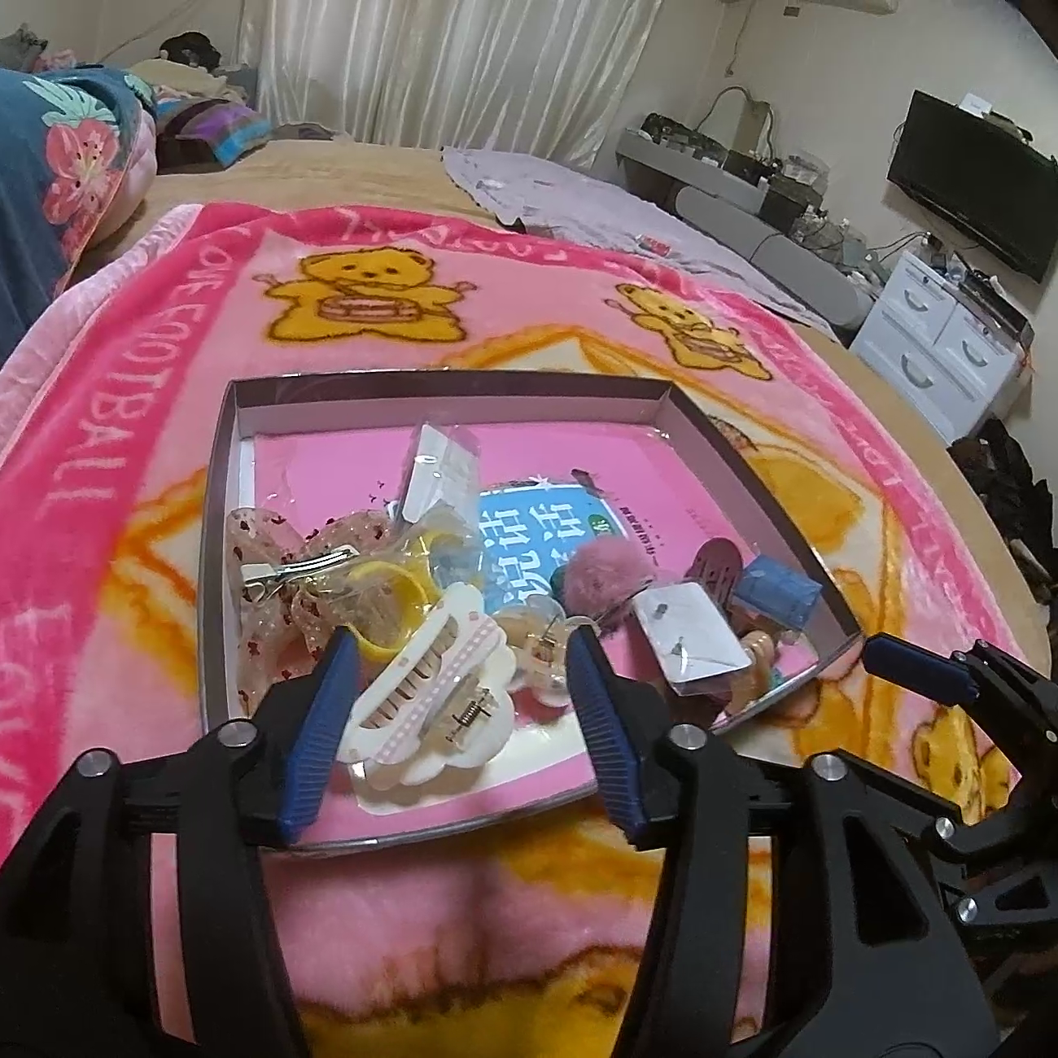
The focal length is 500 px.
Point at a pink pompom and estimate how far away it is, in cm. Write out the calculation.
Pixel: (607, 570)
Endpoints: (582, 545), (621, 604)
Apparent size = √((621 − 582)² + (604 − 545)²) = 71 px
Actual size ≈ 3.1 cm
Depth = focal length × actual size / apparent size = 500 × 3.1 / 71 = 21.8 cm
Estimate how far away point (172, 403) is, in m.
0.279
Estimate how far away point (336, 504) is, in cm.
24.7
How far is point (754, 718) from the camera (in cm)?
20.4
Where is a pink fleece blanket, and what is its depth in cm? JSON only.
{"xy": [33, 633], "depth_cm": 16.3}
